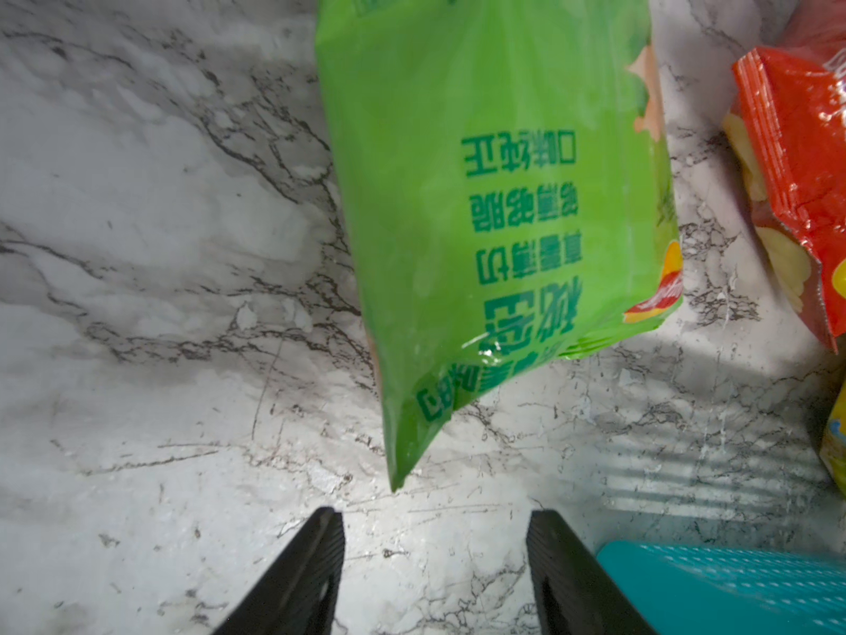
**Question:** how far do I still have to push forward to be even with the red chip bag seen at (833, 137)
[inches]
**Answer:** 4.4 inches

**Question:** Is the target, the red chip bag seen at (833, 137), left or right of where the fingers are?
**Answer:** Right

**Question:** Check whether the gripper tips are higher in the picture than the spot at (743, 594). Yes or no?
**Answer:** Yes

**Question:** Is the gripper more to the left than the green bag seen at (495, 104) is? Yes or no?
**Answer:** Yes

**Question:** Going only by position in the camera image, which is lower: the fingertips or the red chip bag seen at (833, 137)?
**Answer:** The fingertips

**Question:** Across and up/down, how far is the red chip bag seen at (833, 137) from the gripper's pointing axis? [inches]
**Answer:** 6.9 inches to the right, then 3.4 inches up

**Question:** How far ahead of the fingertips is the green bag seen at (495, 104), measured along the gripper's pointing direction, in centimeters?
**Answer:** 3.1 centimeters

